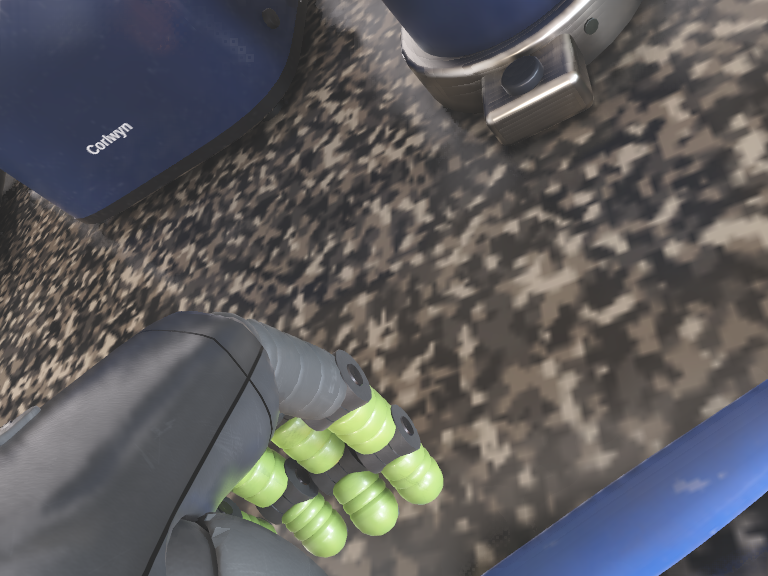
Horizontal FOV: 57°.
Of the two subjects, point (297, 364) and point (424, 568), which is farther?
point (424, 568)

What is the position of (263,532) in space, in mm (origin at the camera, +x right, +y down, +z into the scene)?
(-17, 35, 101)

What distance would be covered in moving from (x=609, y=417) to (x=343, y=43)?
0.331 meters

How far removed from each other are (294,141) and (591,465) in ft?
0.951

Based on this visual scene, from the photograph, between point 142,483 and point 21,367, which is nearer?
point 142,483

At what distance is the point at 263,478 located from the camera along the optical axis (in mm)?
196

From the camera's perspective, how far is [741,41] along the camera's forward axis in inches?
10.46

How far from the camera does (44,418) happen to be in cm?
10.1

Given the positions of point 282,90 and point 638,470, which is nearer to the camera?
point 638,470

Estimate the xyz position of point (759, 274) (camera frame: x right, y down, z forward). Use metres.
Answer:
(0.115, -0.004, 0.216)

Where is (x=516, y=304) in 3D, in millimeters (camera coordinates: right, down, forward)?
(50, 6, 267)

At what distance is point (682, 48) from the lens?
0.925ft

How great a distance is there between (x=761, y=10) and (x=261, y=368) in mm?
246

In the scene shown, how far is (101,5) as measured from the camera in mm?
398

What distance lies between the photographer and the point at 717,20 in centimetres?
27.8

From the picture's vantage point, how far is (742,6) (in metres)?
0.274

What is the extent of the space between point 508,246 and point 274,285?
0.458 feet

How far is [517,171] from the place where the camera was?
0.304 meters

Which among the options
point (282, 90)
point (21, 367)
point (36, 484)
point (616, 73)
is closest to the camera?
point (36, 484)

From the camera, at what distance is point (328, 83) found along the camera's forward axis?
44.9 centimetres

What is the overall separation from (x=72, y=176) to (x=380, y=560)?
0.381 metres

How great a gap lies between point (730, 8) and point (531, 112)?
0.085 meters

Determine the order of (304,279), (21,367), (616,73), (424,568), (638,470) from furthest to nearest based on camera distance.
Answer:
(21,367)
(304,279)
(616,73)
(424,568)
(638,470)
